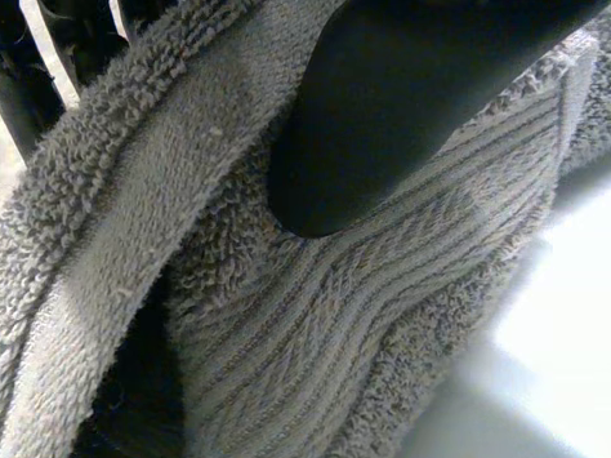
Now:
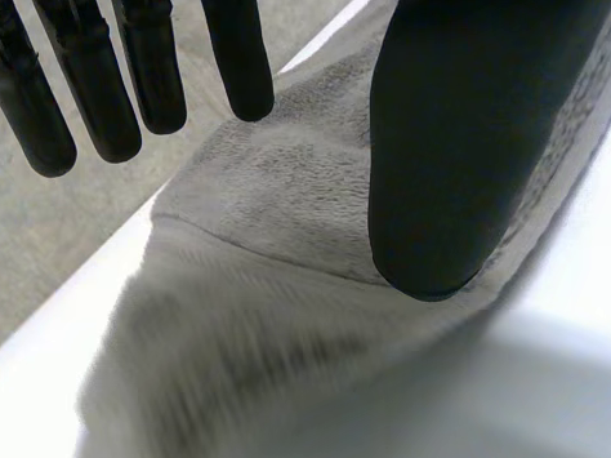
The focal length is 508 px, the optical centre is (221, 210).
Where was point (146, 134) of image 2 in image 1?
hidden
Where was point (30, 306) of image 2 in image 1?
out of view
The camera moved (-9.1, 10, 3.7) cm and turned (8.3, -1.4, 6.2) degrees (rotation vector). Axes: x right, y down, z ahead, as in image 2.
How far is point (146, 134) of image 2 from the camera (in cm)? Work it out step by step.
Same point in image 1: hidden, so can't triangulate
Estimated depth ≈ 66.1 cm
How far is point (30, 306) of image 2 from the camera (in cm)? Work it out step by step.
Same point in image 1: out of view, so can't triangulate
Estimated depth ≈ 61.1 cm
